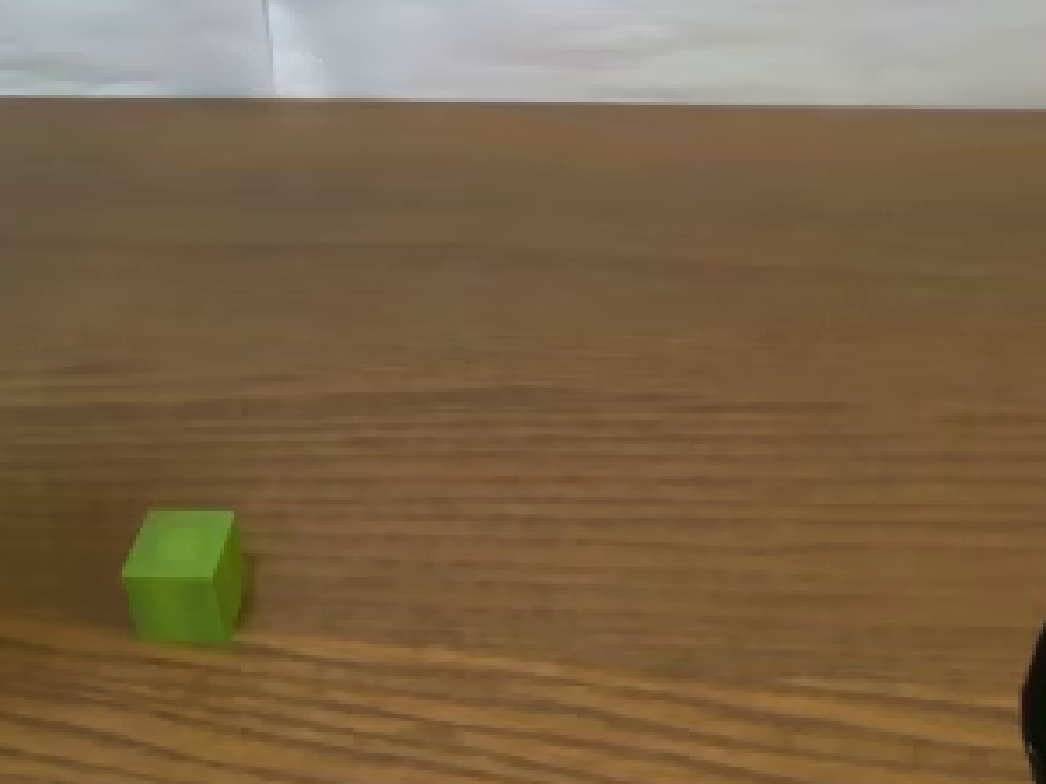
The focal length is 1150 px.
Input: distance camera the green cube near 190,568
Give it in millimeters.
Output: 322 mm
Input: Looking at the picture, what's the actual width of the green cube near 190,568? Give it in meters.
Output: 0.033 m
